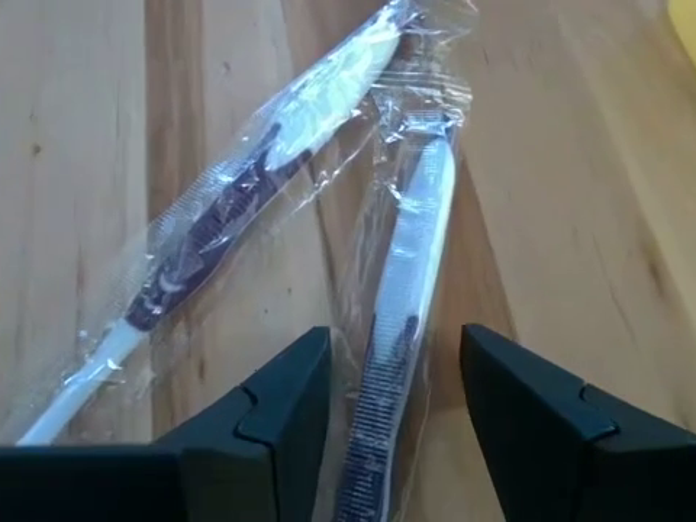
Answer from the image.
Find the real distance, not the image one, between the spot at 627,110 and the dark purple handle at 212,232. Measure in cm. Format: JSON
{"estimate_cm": 12.3}
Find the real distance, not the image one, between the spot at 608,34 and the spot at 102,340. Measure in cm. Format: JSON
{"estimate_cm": 17.1}
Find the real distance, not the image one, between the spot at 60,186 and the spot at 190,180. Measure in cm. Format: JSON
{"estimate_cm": 3.5}
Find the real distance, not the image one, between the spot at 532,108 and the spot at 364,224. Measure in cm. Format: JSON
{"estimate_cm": 6.3}
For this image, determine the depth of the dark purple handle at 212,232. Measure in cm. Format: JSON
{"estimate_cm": 12.0}
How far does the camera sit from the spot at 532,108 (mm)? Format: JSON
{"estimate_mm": 136}
